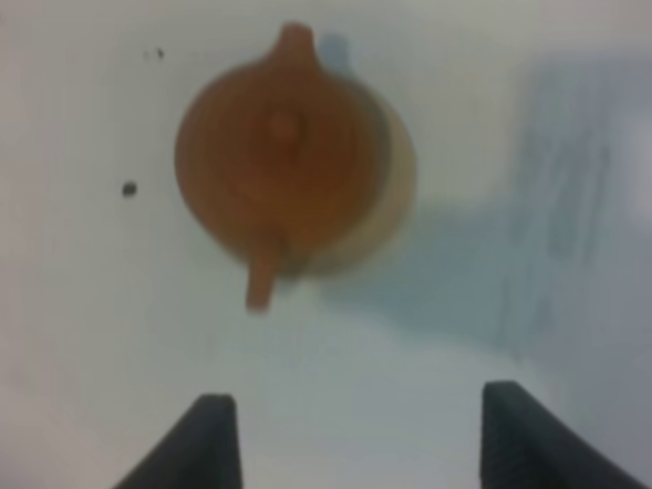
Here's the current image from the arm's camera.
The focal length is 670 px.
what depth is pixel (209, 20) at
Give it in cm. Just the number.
34.6
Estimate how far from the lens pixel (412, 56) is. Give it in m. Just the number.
0.346
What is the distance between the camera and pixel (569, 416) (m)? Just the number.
0.325
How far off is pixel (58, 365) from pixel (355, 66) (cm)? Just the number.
20.6
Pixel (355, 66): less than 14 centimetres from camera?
No
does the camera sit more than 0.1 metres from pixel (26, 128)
Yes
